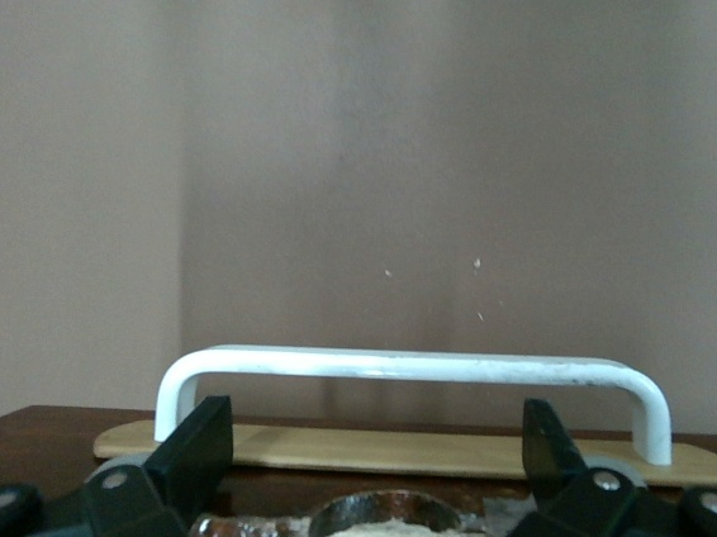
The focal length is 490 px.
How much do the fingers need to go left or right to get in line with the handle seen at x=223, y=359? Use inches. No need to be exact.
left 2
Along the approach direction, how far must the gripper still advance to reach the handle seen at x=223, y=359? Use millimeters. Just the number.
7
